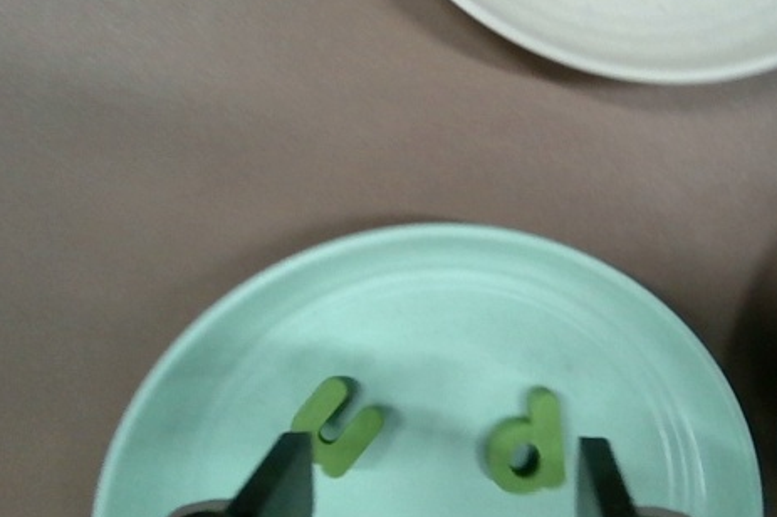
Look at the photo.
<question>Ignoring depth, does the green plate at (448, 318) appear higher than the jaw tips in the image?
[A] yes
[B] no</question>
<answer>[A]</answer>
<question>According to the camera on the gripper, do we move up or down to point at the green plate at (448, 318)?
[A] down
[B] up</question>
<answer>[B]</answer>
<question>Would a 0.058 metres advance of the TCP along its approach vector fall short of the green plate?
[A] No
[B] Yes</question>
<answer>[A]</answer>
